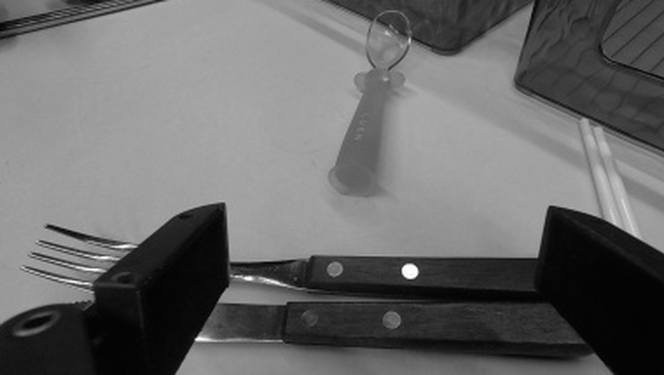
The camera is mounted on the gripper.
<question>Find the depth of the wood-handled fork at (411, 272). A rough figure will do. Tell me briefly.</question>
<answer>13cm from the camera.</answer>
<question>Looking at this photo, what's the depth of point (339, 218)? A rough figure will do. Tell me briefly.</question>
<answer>Estimated at 16cm.</answer>
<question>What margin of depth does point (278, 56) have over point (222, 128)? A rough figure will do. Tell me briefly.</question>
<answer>Around 4cm, I think.</answer>
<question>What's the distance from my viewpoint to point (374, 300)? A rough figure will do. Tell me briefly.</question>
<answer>13cm.</answer>
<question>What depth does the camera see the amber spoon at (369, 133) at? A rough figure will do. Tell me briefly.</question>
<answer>Roughly 17cm.</answer>
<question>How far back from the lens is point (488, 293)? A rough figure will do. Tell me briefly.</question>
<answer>It's about 13cm away.</answer>
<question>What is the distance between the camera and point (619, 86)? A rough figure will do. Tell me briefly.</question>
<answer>Point (619, 86) sits about 16cm away.</answer>
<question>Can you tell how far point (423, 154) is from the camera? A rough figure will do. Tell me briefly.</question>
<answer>I'd estimate 18cm.</answer>
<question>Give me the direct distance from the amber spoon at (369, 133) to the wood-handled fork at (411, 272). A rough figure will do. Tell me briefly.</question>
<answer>approx 7cm</answer>
